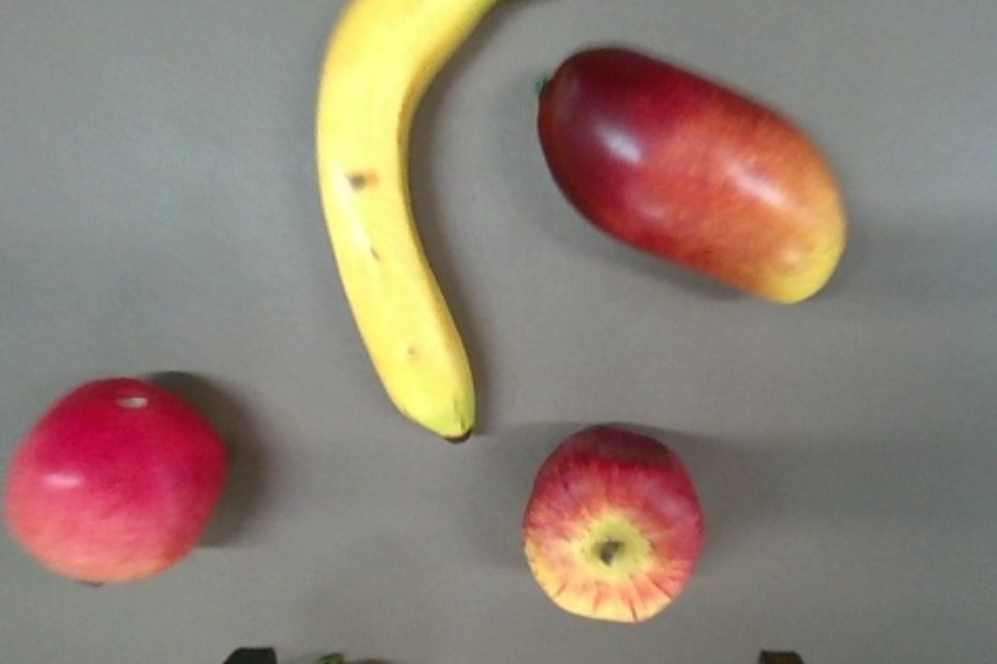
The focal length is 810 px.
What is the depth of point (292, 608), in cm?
37.1
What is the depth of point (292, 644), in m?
0.375
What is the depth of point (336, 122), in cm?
29.2
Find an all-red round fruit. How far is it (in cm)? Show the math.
Location: (114, 478)
Endpoints: (68, 576), (162, 387)
Span in the image = √((162 − 68)² + (576 − 387)²) = 211 px
Physical span ≈ 7.9 cm
Distance = focal length × physical span / span in the image = 810 × 7.9 / 211 = 30.3 cm
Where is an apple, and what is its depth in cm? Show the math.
Location: (612, 522)
Endpoints: (587, 616), (642, 436)
Span in the image = √((642 − 587)² + (616 − 436)²) = 188 px
Physical span ≈ 7.0 cm
Distance = focal length × physical span / span in the image = 810 × 7.0 / 188 = 30.2 cm
